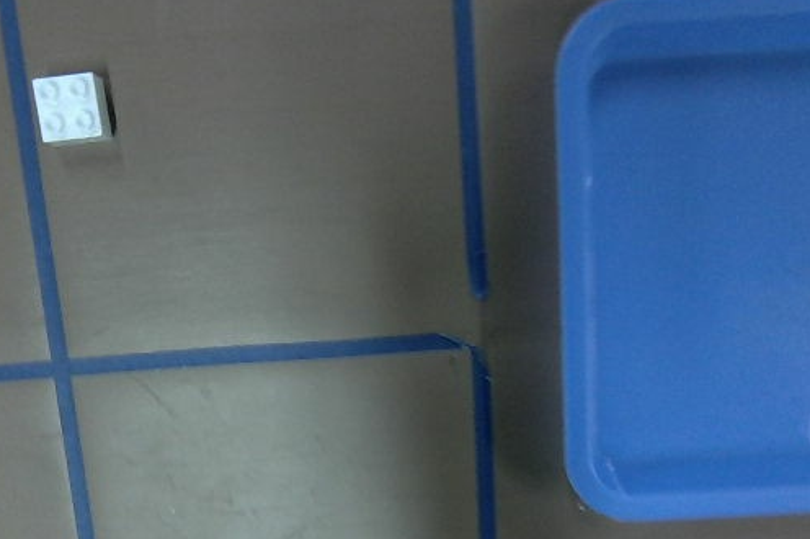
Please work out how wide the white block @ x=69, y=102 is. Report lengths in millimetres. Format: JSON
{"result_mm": 35}

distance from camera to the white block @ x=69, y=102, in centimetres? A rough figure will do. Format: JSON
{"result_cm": 39}

